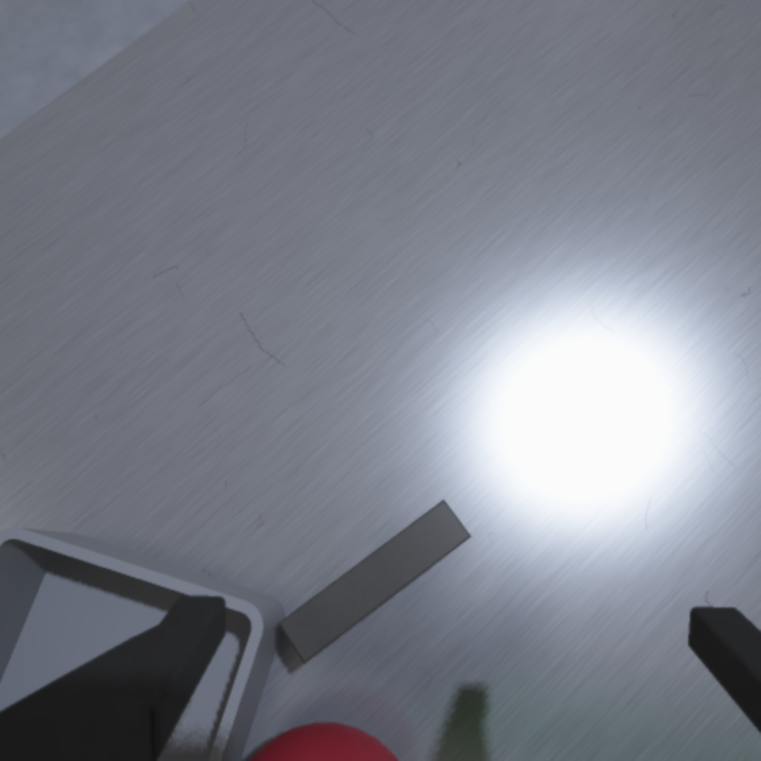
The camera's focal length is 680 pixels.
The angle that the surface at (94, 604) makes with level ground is 0 degrees.
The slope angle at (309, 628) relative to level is 0 degrees.
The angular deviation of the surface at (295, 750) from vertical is 26 degrees.
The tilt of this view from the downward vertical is 16 degrees.
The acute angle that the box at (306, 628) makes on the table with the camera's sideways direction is 36 degrees.
